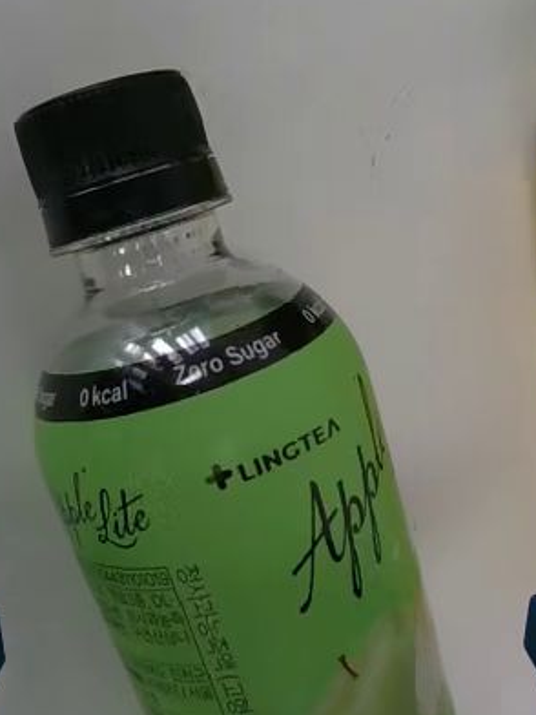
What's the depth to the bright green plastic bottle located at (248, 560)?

~0.108 metres.

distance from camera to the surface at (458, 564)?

~0.217 metres.

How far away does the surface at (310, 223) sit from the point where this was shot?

~0.181 metres.

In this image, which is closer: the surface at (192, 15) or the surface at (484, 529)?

The surface at (192, 15).

